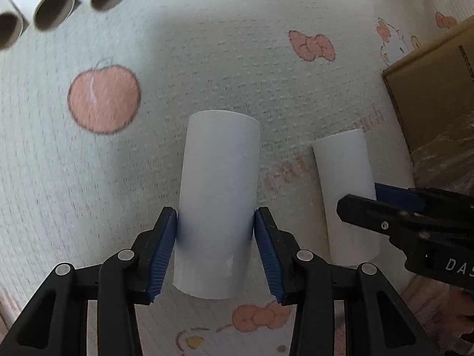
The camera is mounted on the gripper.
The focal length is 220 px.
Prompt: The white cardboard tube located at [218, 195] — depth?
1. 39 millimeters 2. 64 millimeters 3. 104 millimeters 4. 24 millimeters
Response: 3

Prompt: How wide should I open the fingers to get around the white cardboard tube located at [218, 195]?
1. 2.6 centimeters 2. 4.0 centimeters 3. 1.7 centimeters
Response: 2

